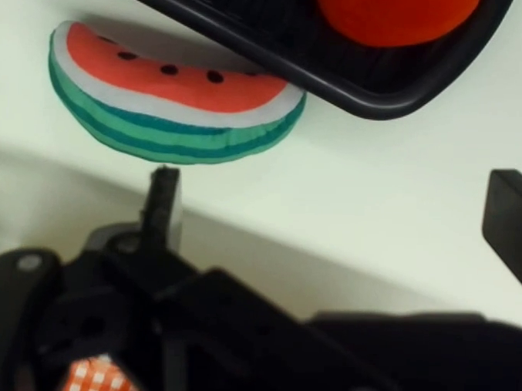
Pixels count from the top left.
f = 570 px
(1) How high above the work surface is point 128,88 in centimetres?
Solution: 5.1
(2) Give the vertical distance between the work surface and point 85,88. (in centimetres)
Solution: 5.0
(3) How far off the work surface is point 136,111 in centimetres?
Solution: 5.4
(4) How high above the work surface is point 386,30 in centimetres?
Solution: 5.6
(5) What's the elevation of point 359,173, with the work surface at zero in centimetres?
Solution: 0.0
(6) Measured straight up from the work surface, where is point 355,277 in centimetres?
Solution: 0.0
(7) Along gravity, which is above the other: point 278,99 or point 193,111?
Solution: point 193,111
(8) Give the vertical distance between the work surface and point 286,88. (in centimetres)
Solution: 2.2
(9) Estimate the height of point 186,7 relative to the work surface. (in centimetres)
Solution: 2.6
